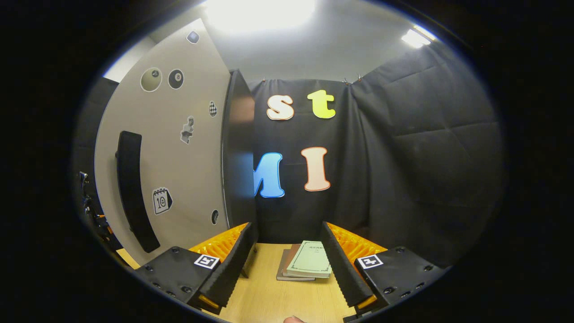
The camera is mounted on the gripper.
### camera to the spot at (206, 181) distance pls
Approx. 11.1 inches.

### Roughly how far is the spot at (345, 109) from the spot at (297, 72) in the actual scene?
Approx. 20.0 inches.

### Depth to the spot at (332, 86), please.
Approx. 33.5 inches.

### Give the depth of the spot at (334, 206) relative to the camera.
Approx. 30.3 inches.

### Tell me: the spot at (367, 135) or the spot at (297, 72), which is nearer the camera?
The spot at (367, 135).

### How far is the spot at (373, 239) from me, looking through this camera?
Approx. 24.1 inches.

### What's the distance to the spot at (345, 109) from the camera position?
Approx. 32.3 inches.

